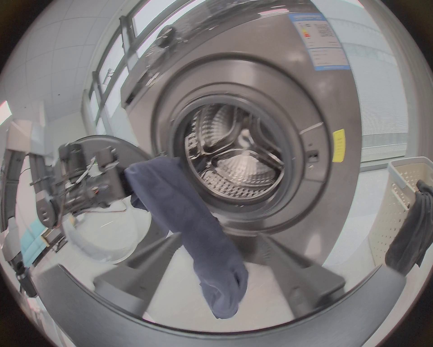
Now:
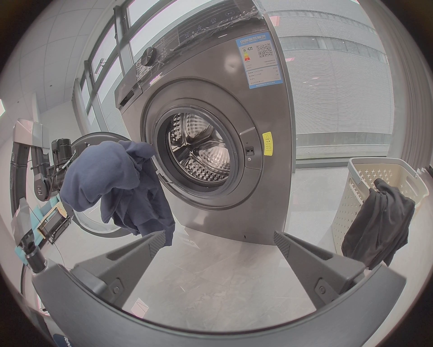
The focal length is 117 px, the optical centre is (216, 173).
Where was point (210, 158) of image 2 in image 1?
[230, 170]
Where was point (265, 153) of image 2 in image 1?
[334, 159]
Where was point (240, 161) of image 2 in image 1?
[296, 170]
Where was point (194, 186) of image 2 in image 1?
[220, 205]
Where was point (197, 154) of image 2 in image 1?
[216, 166]
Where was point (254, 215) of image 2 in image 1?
[300, 238]
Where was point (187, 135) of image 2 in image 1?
[204, 144]
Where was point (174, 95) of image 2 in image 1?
[200, 81]
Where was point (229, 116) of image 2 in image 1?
[287, 107]
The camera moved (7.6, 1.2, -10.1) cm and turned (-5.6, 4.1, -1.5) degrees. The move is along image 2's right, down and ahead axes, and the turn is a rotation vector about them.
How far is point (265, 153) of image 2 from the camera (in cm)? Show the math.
Match in image 1: (334, 159)
Lens distortion: too large to triangulate
Depth by eye ≈ 25.8 cm
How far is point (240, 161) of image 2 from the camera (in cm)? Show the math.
Match in image 1: (296, 170)
Lens distortion: too large to triangulate
Depth by eye ≈ 30.5 cm
